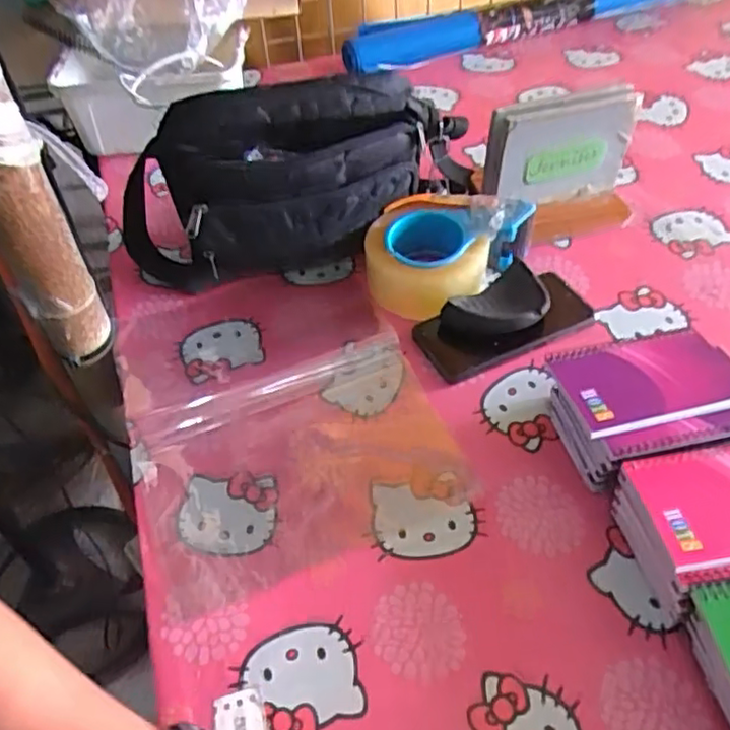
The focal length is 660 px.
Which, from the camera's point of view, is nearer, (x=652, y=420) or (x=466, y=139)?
(x=652, y=420)

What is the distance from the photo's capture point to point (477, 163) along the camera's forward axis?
32.73 inches

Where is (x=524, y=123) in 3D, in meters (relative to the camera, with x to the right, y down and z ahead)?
(0.160, -0.243, 0.678)

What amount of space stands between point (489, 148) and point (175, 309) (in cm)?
37.1

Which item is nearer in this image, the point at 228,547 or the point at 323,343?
the point at 228,547

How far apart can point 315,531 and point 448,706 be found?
155mm

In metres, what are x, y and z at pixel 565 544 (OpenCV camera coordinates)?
(0.148, 0.134, 0.496)

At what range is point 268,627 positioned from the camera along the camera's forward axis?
0.463 m

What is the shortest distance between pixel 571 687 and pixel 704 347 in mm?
291

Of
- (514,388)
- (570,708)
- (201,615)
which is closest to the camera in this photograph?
(570,708)

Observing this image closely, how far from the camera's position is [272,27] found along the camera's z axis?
1.041 m

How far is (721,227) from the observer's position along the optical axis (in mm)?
736

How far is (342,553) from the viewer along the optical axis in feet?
1.640

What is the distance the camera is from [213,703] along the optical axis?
43.2cm

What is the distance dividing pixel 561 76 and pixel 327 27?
38.3 centimetres

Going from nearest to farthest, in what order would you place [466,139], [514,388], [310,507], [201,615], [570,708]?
[570,708], [201,615], [310,507], [514,388], [466,139]

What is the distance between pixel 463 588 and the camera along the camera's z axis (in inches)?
18.74

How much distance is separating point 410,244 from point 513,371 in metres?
0.166

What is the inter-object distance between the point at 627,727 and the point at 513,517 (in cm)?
15.4

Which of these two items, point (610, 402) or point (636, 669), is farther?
point (610, 402)

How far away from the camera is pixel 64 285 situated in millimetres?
568

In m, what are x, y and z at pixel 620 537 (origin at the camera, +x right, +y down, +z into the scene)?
(0.190, 0.128, 0.497)

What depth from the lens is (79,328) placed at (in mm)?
604
